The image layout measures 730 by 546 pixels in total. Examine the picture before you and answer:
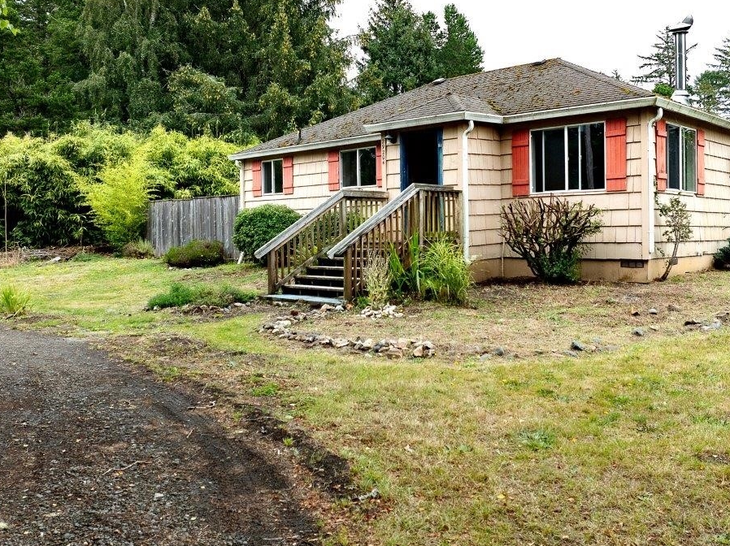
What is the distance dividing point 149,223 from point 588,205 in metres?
12.6

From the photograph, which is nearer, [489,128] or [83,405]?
[83,405]

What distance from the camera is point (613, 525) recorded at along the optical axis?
9.67ft

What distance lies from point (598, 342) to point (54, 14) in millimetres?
32790

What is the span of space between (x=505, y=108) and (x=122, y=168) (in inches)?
459

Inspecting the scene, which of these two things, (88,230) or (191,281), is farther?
(88,230)

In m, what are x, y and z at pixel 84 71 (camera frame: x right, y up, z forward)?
(-13.42, 9.68, 30.61)

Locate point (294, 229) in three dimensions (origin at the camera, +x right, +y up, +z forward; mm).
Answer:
(-1176, 736, 10779)

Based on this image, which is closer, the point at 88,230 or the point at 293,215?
the point at 293,215

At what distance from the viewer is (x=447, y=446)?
3.94 meters

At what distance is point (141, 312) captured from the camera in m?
9.69

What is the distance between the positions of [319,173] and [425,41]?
66.6 ft

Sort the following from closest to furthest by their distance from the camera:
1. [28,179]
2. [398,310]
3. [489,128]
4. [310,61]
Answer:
[398,310] → [489,128] → [28,179] → [310,61]

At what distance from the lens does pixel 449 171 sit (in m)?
11.7

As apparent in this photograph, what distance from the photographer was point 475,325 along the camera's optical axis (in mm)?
7857

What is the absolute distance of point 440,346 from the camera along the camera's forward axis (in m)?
6.68

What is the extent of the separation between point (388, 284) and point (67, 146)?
1413cm

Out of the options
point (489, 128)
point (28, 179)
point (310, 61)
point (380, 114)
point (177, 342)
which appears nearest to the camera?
point (177, 342)

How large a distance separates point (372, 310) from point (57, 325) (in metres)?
4.31

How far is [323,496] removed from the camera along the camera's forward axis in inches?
133

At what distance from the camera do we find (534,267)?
37.9 ft

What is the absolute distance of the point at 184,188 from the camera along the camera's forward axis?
790 inches

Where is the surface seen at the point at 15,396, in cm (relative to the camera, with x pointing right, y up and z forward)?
(-281, -99, 530)
